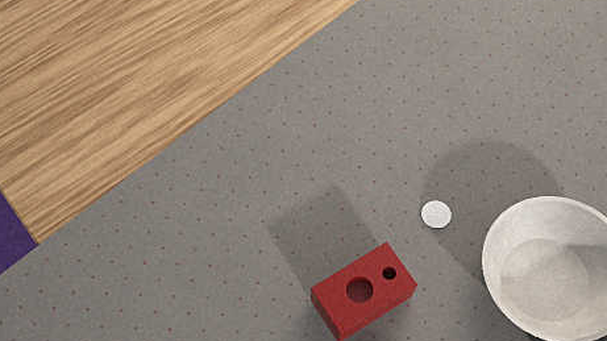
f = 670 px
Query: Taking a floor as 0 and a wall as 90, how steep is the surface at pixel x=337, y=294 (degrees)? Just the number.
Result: 0
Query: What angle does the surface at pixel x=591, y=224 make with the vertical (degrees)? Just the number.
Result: 27
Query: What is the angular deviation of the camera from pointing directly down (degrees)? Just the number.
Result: 26
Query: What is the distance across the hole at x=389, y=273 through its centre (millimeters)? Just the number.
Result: 9
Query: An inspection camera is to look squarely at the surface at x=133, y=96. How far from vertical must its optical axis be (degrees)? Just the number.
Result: 0
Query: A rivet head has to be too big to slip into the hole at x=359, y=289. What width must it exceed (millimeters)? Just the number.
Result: 18
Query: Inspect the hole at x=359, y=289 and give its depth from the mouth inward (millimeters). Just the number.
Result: 10
